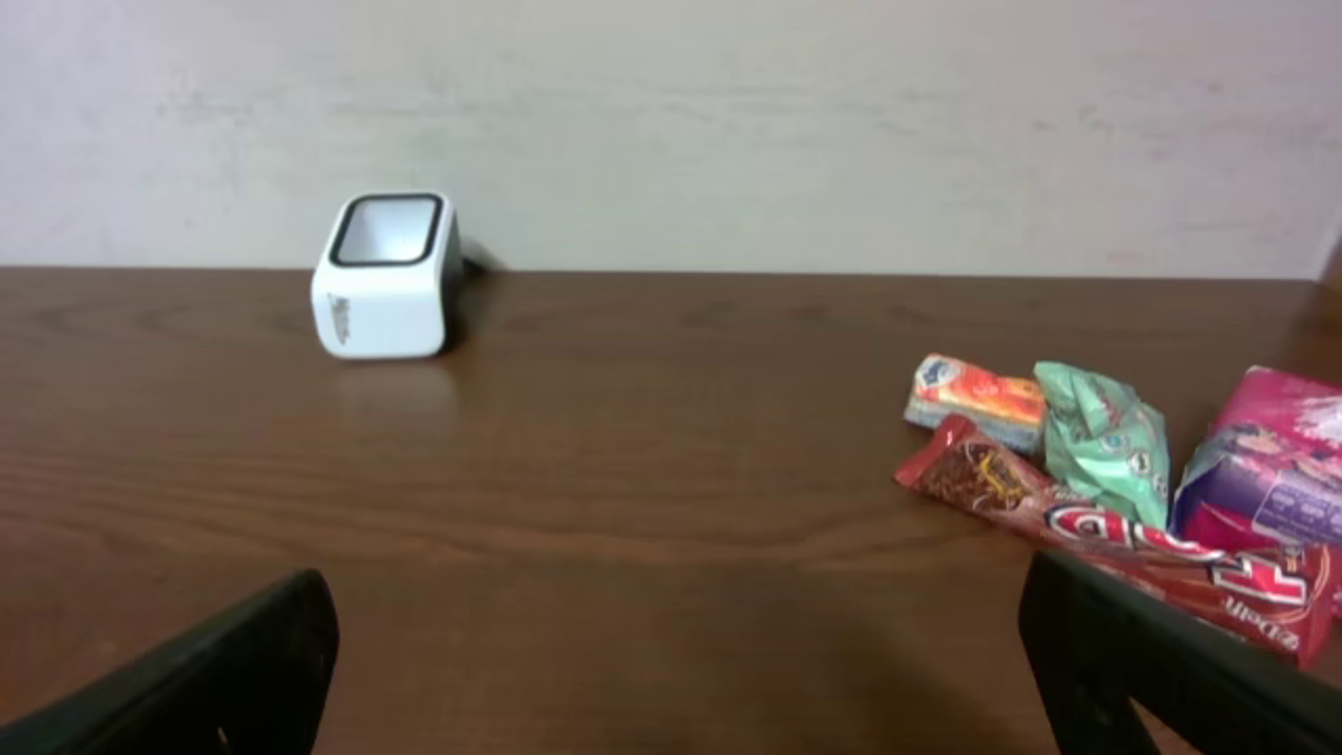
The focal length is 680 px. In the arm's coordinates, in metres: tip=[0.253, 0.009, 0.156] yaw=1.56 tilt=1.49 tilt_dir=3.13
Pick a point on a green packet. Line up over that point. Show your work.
Green packet: at (1106, 451)
Where the gripper would land: below the image
Offset right in the image ≈ 0.217 m
Offset up in the image ≈ 0.209 m
Image right, in the arm's axes = (cos(yaw), sin(yaw)) = (cos(1.56), sin(1.56)) = (0.011, 1.000)
Image up, in the arm's axes = (-sin(yaw), cos(yaw)) = (-1.000, 0.011)
Move = offset right × image right + offset up × image up = 0.217 × (0.011, 1.000) + 0.209 × (-1.000, 0.011) = (-0.207, 0.219) m
New position = tip + move = (0.253, 0.009) + (-0.207, 0.219) = (0.046, 0.228) m
Distance to move = √((-0.207)² + 0.219²) = 0.301 m
Lined up already (within 0.02 m)? 0.301 ≥ 0.02, so no
